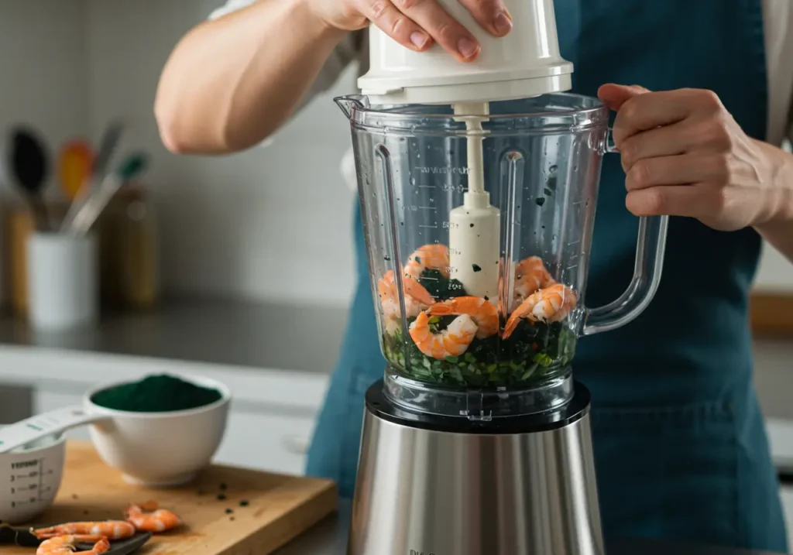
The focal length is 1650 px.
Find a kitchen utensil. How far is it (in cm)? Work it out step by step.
Location: (97, 171)
Endpoints: (66, 231), (121, 122)
Apparent size = √((121 - 66)² + (231 - 122)²) = 122 px
Real size ≈ 17.6 cm
Distance from the camera = focal length × real size / apparent size = 1650 × 17.6 / 122 = 238.0 cm
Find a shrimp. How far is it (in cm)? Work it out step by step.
Location: (88, 529)
Endpoints: (30, 531), (134, 529)
Apparent size = √((134 - 30)² + (531 - 529)²) = 104 px
Real size ≈ 7.3 cm
Distance from the camera = focal length × real size / apparent size = 1650 × 7.3 / 104 = 115.8 cm
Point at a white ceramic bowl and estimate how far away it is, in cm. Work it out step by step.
Location: (160, 437)
Endpoints: (94, 446), (225, 428)
Apparent size = √((225 - 94)² + (446 - 428)²) = 132 px
Real size ≈ 10.1 cm
Distance from the camera = focal length × real size / apparent size = 1650 × 10.1 / 132 = 126.2 cm
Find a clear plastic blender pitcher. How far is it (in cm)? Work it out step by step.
Location: (486, 248)
Endpoints: (479, 112), (500, 415)
Apparent size = √((500 - 479)² + (415 - 112)²) = 304 px
Real size ≈ 20.8 cm
Distance from the camera = focal length × real size / apparent size = 1650 × 20.8 / 304 = 112.9 cm
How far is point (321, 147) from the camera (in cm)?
244.6
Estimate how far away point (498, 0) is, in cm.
103.7
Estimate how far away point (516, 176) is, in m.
1.126
